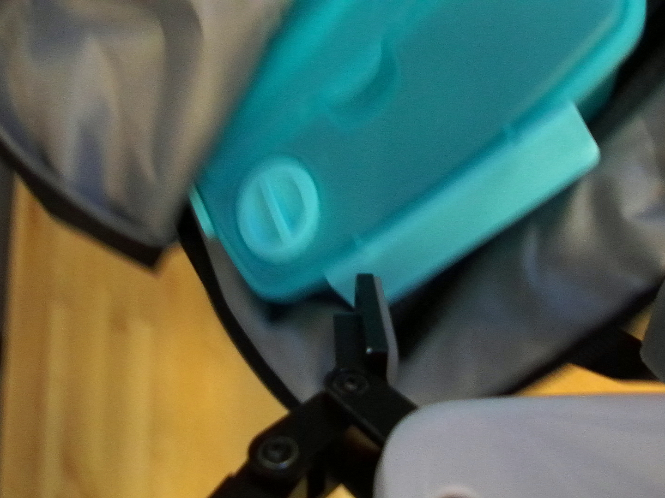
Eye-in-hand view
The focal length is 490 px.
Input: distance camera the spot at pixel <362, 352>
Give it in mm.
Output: 119 millimetres
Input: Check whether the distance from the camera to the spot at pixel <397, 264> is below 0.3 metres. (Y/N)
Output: Y
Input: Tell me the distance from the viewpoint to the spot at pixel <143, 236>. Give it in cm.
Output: 22.3 centimetres
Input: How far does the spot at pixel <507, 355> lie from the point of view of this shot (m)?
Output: 0.173 metres
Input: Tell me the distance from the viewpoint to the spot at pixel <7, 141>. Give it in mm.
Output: 210 millimetres
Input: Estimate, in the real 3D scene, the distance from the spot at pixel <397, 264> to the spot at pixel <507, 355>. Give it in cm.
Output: 5.0 centimetres
